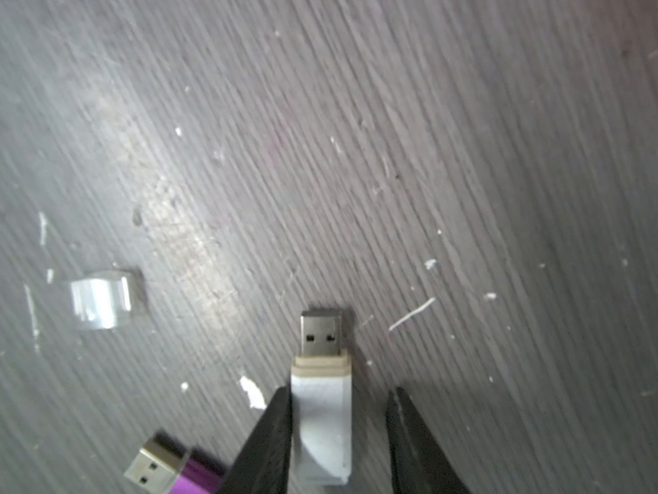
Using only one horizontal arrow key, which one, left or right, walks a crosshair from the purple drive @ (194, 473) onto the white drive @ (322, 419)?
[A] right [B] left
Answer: [A]
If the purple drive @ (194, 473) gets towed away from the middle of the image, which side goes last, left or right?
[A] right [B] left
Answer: [A]
